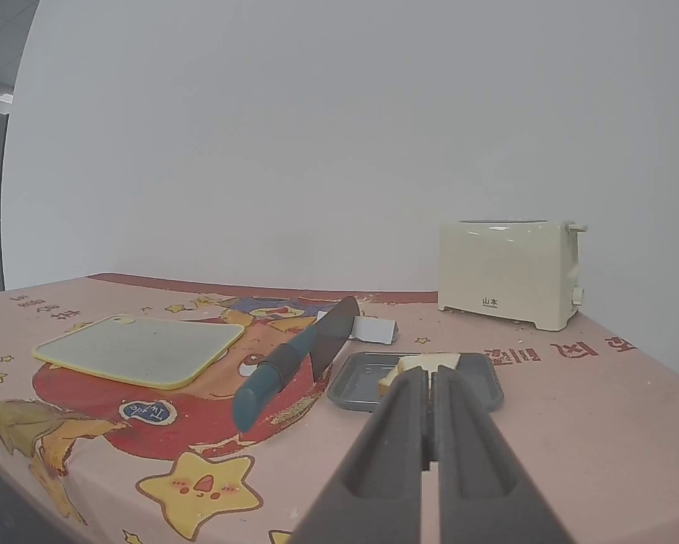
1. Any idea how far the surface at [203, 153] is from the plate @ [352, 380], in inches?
28.0 in
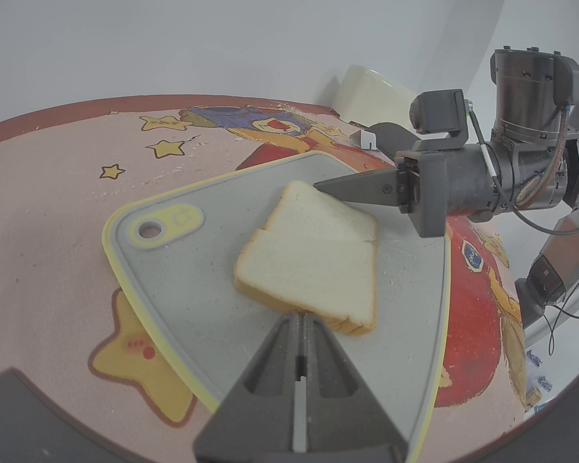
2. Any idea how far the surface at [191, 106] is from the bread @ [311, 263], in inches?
12.5 in
